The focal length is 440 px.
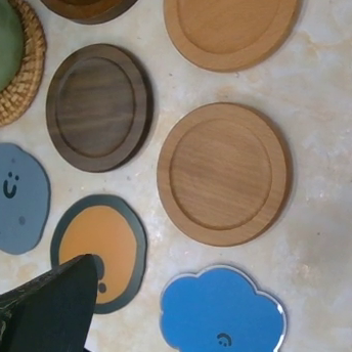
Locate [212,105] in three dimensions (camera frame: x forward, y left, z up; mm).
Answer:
(281, -24, 44)

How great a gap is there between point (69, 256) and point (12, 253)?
0.190 feet

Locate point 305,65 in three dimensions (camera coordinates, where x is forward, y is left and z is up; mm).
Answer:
(258, -77, 65)

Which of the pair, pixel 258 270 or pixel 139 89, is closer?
pixel 258 270

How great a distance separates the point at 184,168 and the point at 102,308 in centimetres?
12.3

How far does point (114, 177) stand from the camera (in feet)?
1.064

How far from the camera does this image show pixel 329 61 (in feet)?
0.822

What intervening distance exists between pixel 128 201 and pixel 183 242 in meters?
0.051

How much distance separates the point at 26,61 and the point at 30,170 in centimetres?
8.2

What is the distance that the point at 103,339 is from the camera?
1.080ft

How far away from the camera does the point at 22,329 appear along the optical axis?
0.325 ft

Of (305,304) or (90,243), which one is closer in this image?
(305,304)

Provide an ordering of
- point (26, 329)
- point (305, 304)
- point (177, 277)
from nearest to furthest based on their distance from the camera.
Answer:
point (26, 329)
point (305, 304)
point (177, 277)

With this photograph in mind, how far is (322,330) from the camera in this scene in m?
0.250

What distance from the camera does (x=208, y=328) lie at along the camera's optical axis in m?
0.286

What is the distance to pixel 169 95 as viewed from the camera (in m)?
0.302

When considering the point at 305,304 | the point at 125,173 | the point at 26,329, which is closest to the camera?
the point at 26,329

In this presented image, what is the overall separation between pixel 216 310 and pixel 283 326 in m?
0.045

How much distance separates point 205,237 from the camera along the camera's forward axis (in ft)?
0.927

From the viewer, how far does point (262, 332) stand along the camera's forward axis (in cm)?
26.8

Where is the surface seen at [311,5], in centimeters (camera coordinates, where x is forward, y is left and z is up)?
(25.6, -8.0, 10.0)

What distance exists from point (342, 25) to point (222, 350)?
0.701 ft

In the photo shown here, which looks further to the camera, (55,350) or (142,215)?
(142,215)
